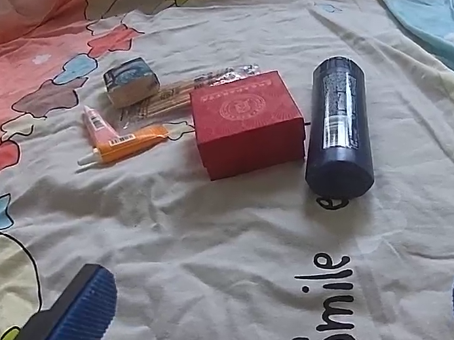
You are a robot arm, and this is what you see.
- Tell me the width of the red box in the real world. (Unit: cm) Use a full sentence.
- The span of the red box from edge to edge is 6.9 cm.
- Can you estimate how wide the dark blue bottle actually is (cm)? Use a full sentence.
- To grasp the dark blue bottle, the gripper must open about 3.8 cm.
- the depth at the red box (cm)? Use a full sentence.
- The distance from the camera to the red box comes out to 25.8 cm.
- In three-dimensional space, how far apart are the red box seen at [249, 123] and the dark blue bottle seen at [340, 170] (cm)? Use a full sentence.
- distance from the red box seen at [249, 123] to the dark blue bottle seen at [340, 170] is roughly 6.6 cm
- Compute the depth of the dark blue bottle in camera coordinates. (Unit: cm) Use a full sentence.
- The dark blue bottle has a depth from the camera of 23.8 cm.
